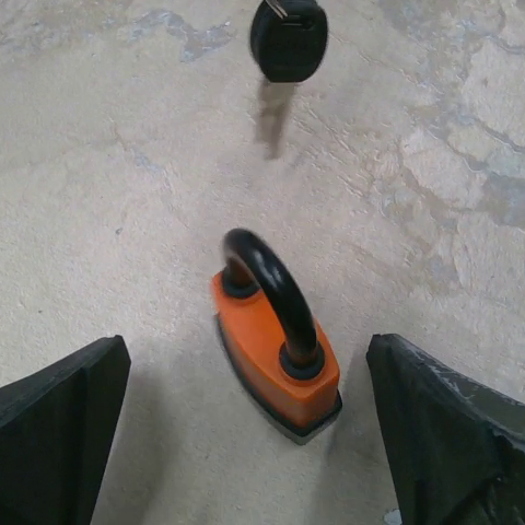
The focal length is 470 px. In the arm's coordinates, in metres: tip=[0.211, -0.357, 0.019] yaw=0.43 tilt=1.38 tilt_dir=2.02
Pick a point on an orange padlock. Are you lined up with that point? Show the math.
Orange padlock: at (272, 374)
Where the gripper would land if lowered straight down: (250, 346)
Gap right in the image ≈ 0.010 m
Gap up in the image ≈ -0.019 m
Image right, in the arm's axes = (cos(yaw), sin(yaw)) = (cos(0.43), sin(0.43)) = (0.909, 0.417)
Image up, in the arm's axes = (-sin(yaw), cos(yaw)) = (-0.417, 0.909)
Move = gap right × image right + gap up × image up = 0.010 × (0.909, 0.417) + (-0.019) × (-0.417, 0.909) = (0.017, -0.013) m
Goal = tip + move = (0.211, -0.357) + (0.017, -0.013) = (0.228, -0.370) m
Length of the move = √(0.017² + (-0.013)²) = 0.021 m
Lined up (within 0.02 m)? 0.021 ≥ 0.02, so no
